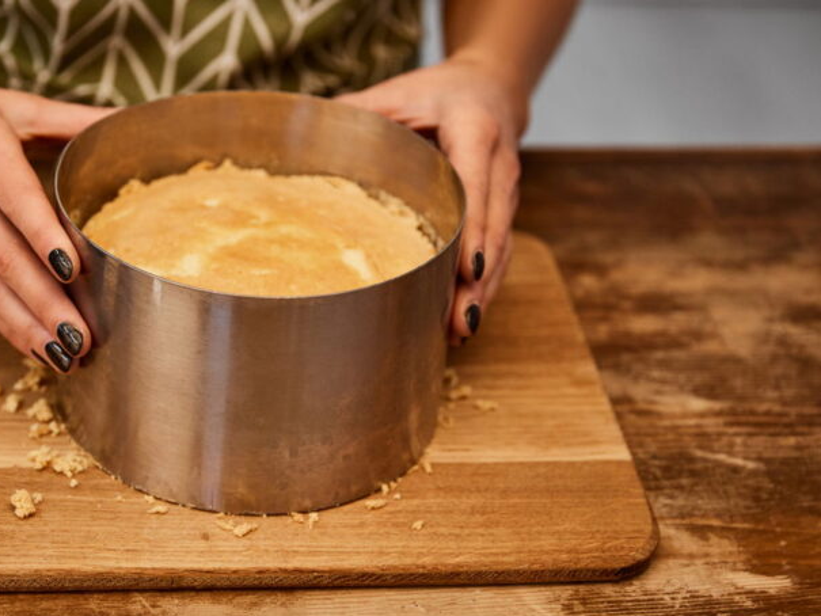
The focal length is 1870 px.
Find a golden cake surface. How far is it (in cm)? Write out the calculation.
Location: (259, 232)
Edges: (88, 221), (430, 243)
Size in the image = sqrt((430 - 88)**2 + (243 - 221)**2) = 343 px
Physical size ~ 16.0 cm
Distance = focal length * physical size / size in the image = 1870 * 16.0 / 343 = 87.2 cm
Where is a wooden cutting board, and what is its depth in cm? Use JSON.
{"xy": [107, 529], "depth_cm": 81.7}
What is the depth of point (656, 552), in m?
0.84
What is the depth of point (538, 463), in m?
0.87
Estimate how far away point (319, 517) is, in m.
0.83
